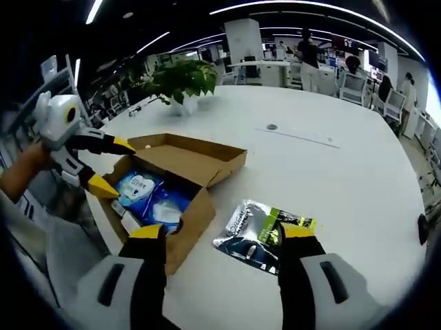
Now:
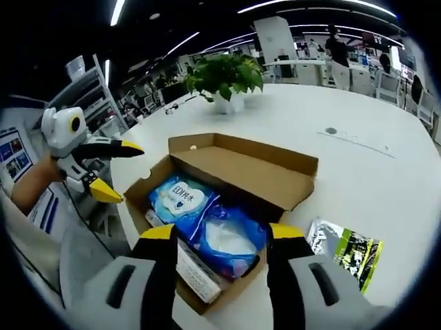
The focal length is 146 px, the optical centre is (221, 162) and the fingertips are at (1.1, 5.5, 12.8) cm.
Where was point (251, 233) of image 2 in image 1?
[183, 208]
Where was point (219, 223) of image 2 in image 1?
[162, 202]
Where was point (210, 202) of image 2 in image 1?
[156, 187]
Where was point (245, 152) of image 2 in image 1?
[189, 148]
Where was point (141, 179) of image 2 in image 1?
[107, 174]
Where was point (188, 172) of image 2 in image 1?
[143, 167]
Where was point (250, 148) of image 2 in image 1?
[193, 145]
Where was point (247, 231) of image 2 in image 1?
[180, 206]
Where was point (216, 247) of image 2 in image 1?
[159, 219]
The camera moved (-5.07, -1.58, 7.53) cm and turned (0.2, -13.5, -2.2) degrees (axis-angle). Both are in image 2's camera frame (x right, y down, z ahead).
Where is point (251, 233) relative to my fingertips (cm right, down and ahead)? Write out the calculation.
Match in image 1: (183, 208)
Lens distortion: too large to triangulate
Depth by eye ≈ 17.5 cm
Right of the camera ≈ 4.0 cm
Down from the camera ≈ 9.5 cm
From the fingertips = (right, down, depth) - fingertips = (4.0, 9.5, 17.5) - (1.1, 5.5, 12.8) = (2.9, 4.0, 4.7) cm
If I closed now, would that point be between the fingertips? no
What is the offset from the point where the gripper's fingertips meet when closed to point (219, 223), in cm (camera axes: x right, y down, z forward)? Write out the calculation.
Match in image 1: (162, 202)
Lens distortion: small
With the camera's turn undone = (162, 202) rotated by (-0.2, 13.5, 2.2) degrees = (198, 198)
Parallax in y = 198 - 223 = -25 px
Pixels from centre = 198 - 162 = 36 px
Depth = (focal length * move down - pixels from centre * move ahead) / parallax = (146 * (-1.58) - 36 * 7.53) / (-25) = (-230.68 - 271.08) / (-25) = -501.76 / (-25) = 20.1 cm
Right of the camera ≈ -0.3 cm
Down from the camera ≈ 9.1 cm
From the fingertips = (right, down, depth) - fingertips = (-0.3, 9.1, 20.1) - (1.1, 5.5, 12.8) = (-1.4, 3.6, 7.3) cm
If I closed now, would that point be between the fingertips? no
